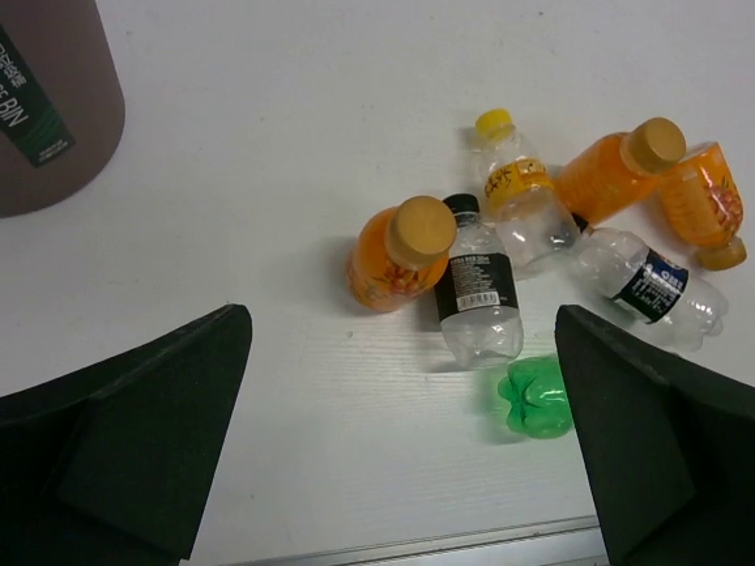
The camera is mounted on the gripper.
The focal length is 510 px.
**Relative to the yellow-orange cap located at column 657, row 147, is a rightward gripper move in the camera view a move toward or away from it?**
toward

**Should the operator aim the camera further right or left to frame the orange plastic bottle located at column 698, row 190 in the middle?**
right

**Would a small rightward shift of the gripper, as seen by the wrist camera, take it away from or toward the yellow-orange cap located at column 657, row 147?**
toward

